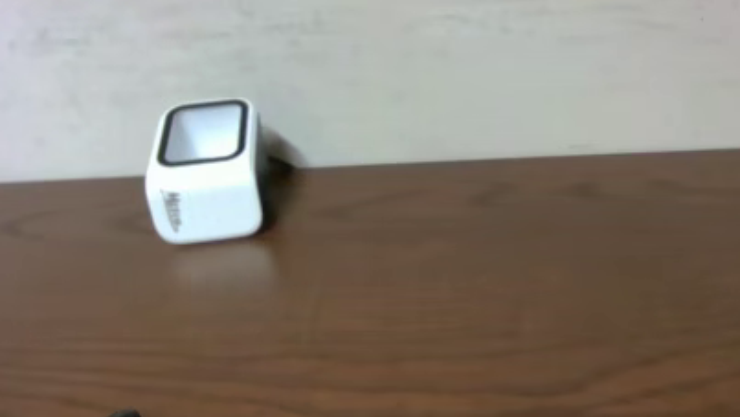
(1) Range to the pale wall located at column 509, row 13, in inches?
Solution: Looking through the camera, the pale wall located at column 509, row 13 is about 21 in away.
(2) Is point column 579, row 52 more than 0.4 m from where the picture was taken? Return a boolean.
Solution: true
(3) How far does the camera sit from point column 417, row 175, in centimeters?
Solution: The z-distance from the camera to point column 417, row 175 is 58 cm.
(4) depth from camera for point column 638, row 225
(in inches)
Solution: Looking through the camera, point column 638, row 225 is about 18 in away.
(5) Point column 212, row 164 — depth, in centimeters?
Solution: Measured from the camera, point column 212, row 164 is 50 cm away.
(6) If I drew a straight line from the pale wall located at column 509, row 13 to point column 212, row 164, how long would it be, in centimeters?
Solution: The distance separating the pale wall located at column 509, row 13 and point column 212, row 164 is roughly 29 cm.
